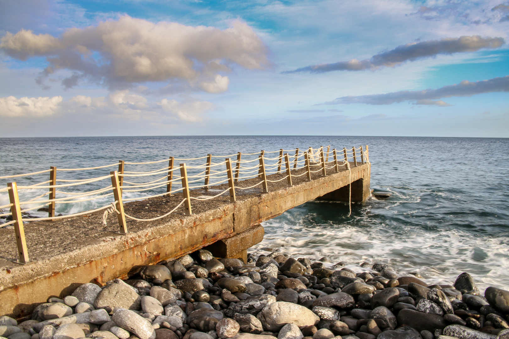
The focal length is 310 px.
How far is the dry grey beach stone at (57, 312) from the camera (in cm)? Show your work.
Endpoints: (38, 315), (71, 308)
Physical size: about 39.5 cm
Size in pixels = sqrt((71 - 38)^2 + (315 - 308)^2) = 34 px
Distance from the camera = focal length * physical size / size in pixels = 310 * 39.5 / 34 = 360.1 cm
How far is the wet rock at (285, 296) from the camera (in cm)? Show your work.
Endpoints: (275, 297), (298, 300)
Physical size: about 37.2 cm
Size in pixels = sqrt((298 - 275)^2 + (300 - 297)^2) = 23 px
Distance from the camera = focal length * physical size / size in pixels = 310 * 37.2 / 23 = 501.4 cm
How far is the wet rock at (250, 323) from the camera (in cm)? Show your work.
Endpoints: (233, 319), (261, 323)
Physical size: about 36.9 cm
Size in pixels = sqrt((261 - 233)^2 + (323 - 319)^2) = 28 px
Distance from the camera = focal length * physical size / size in pixels = 310 * 36.9 / 28 = 408.5 cm
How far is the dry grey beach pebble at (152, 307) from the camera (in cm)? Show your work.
Endpoints: (141, 307), (163, 307)
Physical size: about 29.0 cm
Size in pixels = 163 - 141 = 22 px
Distance from the camera = focal length * physical size / size in pixels = 310 * 29.0 / 22 = 408.6 cm
